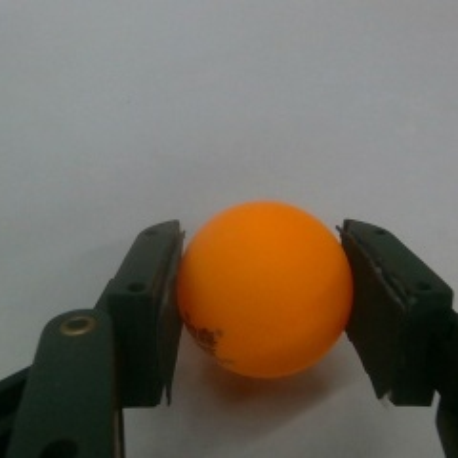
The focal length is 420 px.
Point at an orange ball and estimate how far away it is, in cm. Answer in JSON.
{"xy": [264, 283], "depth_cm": 7.3}
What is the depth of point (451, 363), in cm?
6.4
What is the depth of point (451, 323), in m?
0.065
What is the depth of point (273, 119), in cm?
16.9
